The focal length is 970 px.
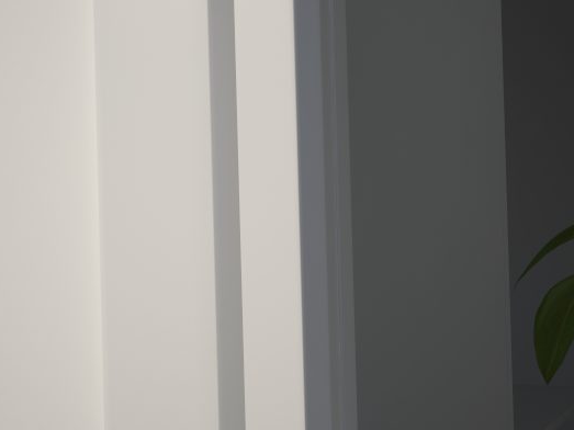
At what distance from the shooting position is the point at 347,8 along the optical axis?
1.93 ft

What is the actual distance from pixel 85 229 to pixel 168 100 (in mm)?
52

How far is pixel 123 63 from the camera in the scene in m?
0.30

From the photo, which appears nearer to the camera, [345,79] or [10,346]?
[345,79]

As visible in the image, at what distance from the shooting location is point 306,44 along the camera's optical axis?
27 centimetres

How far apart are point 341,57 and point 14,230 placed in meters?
0.12

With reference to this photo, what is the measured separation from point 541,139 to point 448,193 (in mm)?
4614

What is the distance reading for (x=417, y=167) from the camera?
704 millimetres

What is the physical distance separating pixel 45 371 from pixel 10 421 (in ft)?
0.08

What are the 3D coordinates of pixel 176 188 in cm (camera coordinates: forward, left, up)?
(29, 3, 1)

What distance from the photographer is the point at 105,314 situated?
0.97ft

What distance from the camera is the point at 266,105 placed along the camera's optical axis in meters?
0.28

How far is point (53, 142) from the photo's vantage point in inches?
12.4

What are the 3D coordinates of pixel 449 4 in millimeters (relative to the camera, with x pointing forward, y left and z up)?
(800, -129, 168)

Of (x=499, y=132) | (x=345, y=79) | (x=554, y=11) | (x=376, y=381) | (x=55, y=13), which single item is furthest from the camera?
(x=554, y=11)

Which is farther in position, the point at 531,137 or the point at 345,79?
the point at 531,137

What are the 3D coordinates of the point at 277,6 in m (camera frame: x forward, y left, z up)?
(0.27, 0.00, 0.06)

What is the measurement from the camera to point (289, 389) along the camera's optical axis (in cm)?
27

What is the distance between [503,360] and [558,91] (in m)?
4.49

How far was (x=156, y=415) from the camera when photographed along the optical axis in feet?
0.94

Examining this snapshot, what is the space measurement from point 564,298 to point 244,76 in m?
0.19

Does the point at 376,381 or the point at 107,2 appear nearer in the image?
the point at 107,2

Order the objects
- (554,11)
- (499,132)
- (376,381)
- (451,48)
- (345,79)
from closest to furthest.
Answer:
(345,79) < (376,381) < (451,48) < (499,132) < (554,11)
